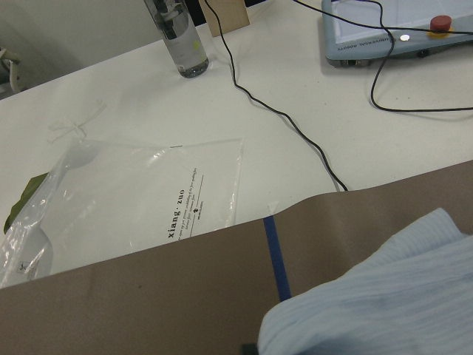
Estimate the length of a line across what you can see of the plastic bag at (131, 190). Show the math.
Real span: about 36.5 cm
Edges: (13, 222), (240, 161)
Span in pixels = sqrt((240 - 13)^2 + (222 - 161)^2) = 235 px
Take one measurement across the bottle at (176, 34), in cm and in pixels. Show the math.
Real span: about 6.4 cm
Edges: (164, 41), (193, 26)
Span in pixels = sqrt((193 - 164)^2 + (41 - 26)^2) = 33 px
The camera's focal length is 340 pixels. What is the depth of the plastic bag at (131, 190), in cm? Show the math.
Depth = focal length * real span / span in pixels = 340 * 36.5 / 235 = 52.8 cm
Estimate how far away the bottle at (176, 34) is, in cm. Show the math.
Depth = focal length * real span / span in pixels = 340 * 6.4 / 33 = 65.9 cm
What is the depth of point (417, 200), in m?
0.293
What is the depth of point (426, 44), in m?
0.528
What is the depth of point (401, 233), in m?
0.254
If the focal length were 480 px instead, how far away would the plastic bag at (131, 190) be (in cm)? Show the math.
Depth = focal length * real span / span in pixels = 480 * 36.5 / 235 = 74.6 cm
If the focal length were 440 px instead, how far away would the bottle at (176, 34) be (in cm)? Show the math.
Depth = focal length * real span / span in pixels = 440 * 6.4 / 33 = 85.3 cm
